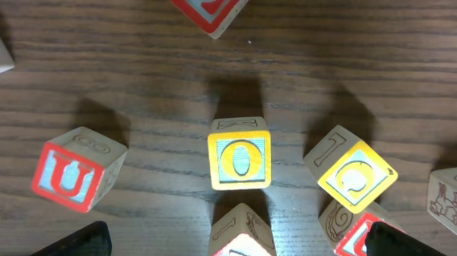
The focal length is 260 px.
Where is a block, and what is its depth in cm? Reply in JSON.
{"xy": [83, 156], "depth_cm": 12.4}
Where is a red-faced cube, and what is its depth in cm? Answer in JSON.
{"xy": [345, 225], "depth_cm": 14.2}
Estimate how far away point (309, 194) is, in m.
0.16
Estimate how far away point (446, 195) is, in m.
0.15
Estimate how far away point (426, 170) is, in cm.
15.9
